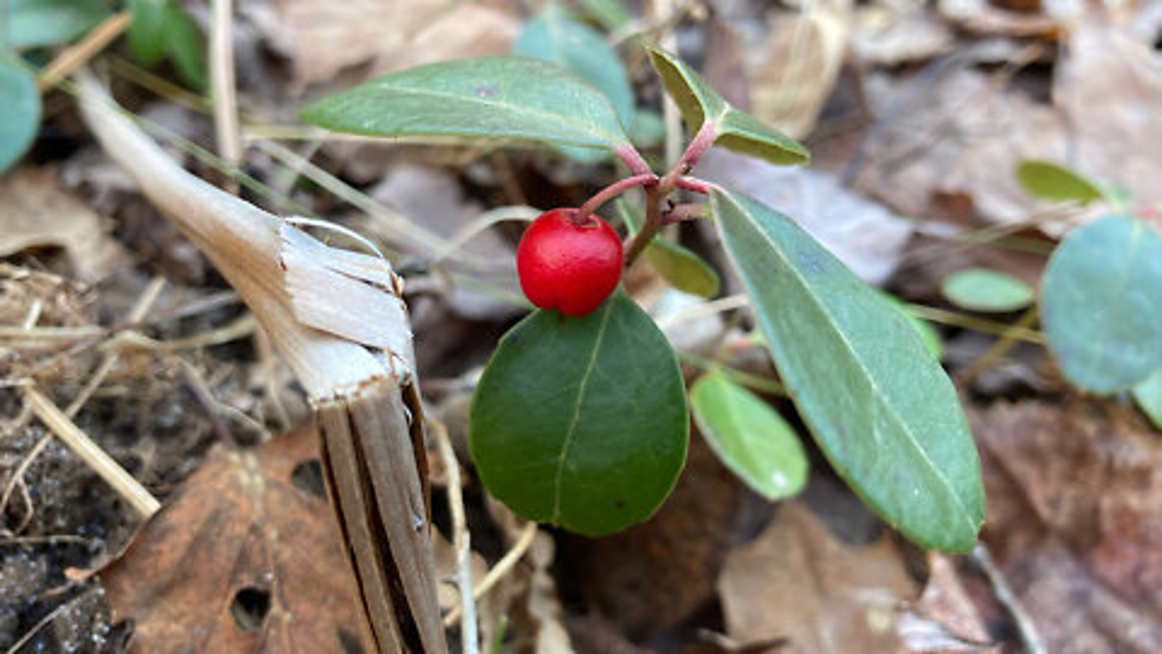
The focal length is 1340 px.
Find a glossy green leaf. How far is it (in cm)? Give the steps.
Location: (858, 379)
Edge pixels: (722, 190), (969, 548)
Size in pixels = √((969 − 722)² + (548 − 190)²) = 435 px
Real size ≈ 3.5 cm
Depth = focal length × real size / size in pixels = 1340 × 3.5 / 435 = 10.8 cm
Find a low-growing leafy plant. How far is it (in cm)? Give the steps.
Location: (623, 371)
Edge pixels: (361, 85), (971, 546)
Size in pixels = √((971 − 361)² + (546 − 85)²) = 765 px
Real size ≈ 6.8 cm
Depth = focal length × real size / size in pixels = 1340 × 6.8 / 765 = 11.9 cm
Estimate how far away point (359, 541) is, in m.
0.11
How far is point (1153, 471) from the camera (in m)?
0.17
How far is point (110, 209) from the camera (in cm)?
18.3
